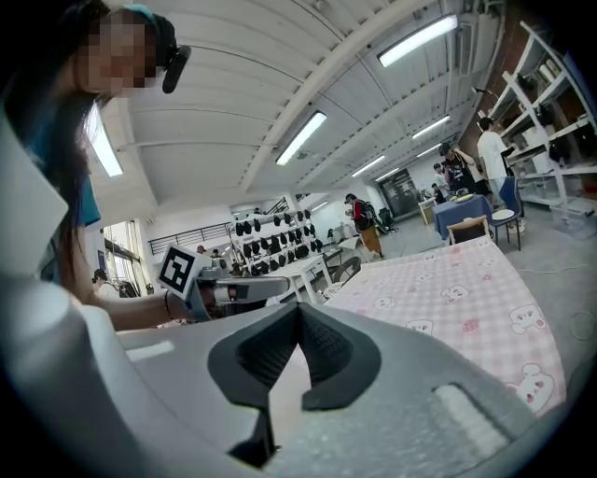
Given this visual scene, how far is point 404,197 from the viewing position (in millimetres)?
4558

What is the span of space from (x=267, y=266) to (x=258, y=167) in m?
1.920

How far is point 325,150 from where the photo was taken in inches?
121.62

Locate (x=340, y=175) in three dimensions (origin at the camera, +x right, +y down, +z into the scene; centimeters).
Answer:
(155.8, -212.3, 494.2)

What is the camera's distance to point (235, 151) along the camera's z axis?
6.928ft

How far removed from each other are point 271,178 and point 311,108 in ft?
6.684

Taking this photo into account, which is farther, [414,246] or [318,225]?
[318,225]

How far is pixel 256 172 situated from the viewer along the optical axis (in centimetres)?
265.9

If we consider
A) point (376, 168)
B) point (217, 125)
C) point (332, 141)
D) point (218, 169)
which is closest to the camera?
point (217, 125)

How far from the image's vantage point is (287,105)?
5.107 feet

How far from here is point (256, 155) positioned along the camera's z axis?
238.1cm

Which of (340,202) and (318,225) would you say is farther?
(318,225)

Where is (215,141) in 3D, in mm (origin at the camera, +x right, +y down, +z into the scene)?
(-1240, -1363, 1707)

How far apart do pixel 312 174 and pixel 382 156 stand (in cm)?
220.3

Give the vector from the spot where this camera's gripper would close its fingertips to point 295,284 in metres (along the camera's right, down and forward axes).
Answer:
(-0.066, 0.896, 2.407)

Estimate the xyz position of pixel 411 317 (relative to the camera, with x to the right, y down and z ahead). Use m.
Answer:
(0.321, 0.242, 0.302)

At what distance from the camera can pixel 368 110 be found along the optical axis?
2.036 meters

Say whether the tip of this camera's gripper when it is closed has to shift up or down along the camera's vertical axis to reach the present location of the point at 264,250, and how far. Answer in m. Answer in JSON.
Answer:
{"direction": "down", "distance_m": 0.315}

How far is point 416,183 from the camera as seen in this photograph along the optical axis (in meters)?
4.295

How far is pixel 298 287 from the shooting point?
302.6 cm

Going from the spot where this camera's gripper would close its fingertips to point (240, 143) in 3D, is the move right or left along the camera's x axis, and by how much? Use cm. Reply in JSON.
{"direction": "left", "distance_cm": 94.2}

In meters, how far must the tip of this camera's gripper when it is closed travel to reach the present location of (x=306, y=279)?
1.644

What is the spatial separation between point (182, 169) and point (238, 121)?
4.123ft

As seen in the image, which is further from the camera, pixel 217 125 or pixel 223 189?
pixel 223 189

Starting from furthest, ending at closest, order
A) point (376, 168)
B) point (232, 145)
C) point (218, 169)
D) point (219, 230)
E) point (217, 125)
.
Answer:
point (219, 230), point (376, 168), point (218, 169), point (232, 145), point (217, 125)

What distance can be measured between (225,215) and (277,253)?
5.607 metres

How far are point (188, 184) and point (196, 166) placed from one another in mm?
531
